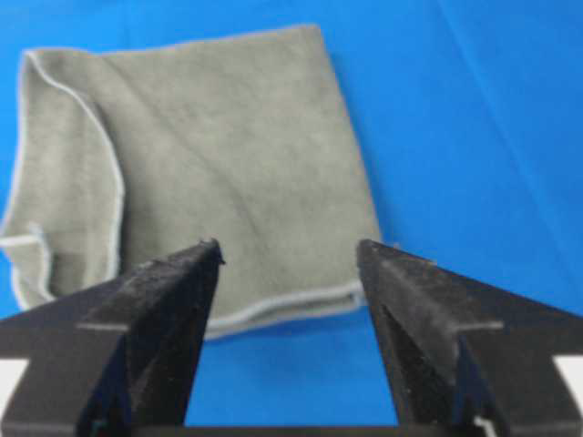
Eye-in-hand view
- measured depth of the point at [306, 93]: 44.4 cm
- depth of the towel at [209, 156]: 41.9 cm
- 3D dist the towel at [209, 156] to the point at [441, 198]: 16.5 cm
